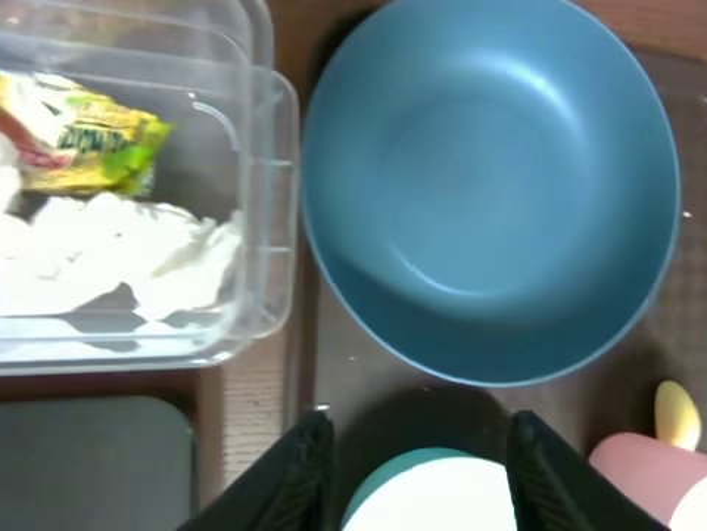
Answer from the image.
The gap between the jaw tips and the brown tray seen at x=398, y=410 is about 0.183 m.
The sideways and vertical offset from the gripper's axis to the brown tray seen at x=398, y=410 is 0.010 m to the left and 0.121 m down.
